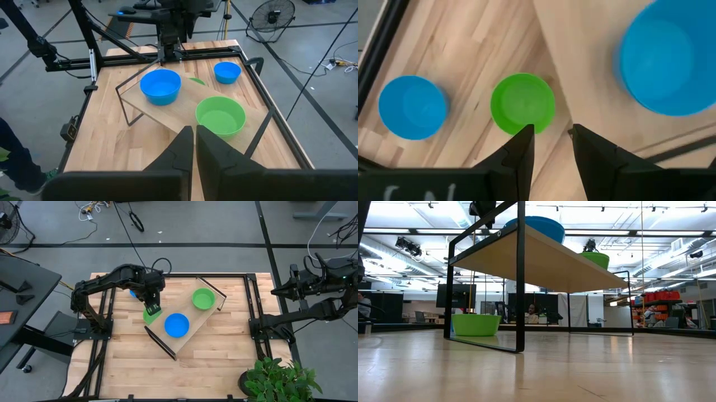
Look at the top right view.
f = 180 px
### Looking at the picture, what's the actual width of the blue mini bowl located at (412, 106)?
11.4 centimeters

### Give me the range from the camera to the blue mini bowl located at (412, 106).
33.7 centimeters

